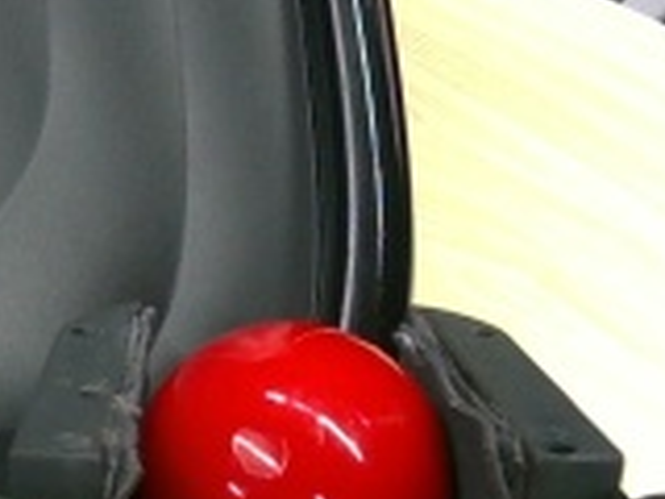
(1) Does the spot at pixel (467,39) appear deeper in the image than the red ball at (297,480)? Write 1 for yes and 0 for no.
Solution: 1
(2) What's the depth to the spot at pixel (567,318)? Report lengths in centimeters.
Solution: 29
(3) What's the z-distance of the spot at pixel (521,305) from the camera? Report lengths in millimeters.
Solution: 291
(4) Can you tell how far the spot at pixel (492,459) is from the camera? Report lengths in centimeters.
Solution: 8
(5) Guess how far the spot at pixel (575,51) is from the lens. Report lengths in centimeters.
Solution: 38
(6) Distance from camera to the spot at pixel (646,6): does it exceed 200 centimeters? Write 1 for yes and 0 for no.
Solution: 0
